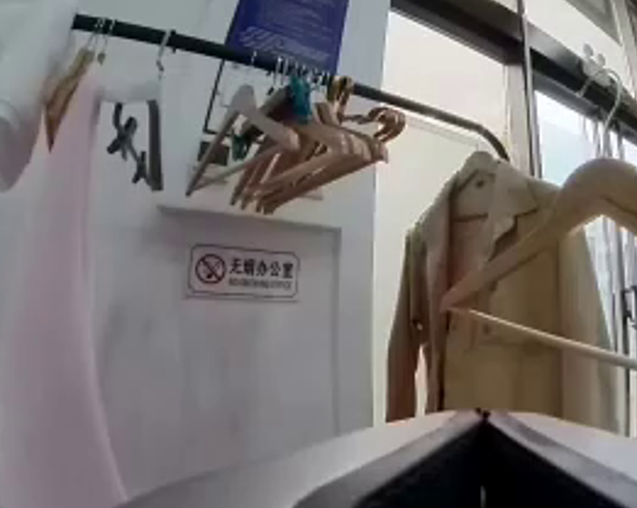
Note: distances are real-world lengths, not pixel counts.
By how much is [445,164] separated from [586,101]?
1.527m

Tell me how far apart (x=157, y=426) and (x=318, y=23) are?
1100 millimetres

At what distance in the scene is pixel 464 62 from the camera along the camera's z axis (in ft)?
5.788

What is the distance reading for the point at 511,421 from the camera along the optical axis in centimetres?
9.0

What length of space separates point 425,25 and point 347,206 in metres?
1.403

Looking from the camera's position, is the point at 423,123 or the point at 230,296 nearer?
the point at 230,296

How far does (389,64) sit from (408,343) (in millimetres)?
1335

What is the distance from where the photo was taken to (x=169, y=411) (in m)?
0.837

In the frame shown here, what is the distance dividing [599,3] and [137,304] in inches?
173.00

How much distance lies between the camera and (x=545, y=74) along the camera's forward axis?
1.853m

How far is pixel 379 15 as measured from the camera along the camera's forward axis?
1089mm

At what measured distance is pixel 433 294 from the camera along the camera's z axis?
707 millimetres

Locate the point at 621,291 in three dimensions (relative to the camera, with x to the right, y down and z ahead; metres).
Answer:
(1.860, 0.282, 1.781)

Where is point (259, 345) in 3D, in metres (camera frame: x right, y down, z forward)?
(-0.141, 0.211, 0.906)

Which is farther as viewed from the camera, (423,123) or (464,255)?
(423,123)

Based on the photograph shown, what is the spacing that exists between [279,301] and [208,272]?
175 millimetres

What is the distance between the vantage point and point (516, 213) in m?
0.607

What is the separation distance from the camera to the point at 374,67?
105.4 centimetres

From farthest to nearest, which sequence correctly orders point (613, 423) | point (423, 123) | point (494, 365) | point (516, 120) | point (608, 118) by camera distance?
1. point (608, 118)
2. point (516, 120)
3. point (423, 123)
4. point (494, 365)
5. point (613, 423)

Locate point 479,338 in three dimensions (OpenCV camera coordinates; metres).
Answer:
(0.286, 0.163, 0.631)

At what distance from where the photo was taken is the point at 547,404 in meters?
0.490

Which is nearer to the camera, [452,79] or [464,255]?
[464,255]

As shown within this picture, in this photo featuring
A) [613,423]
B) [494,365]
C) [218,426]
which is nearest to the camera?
[613,423]
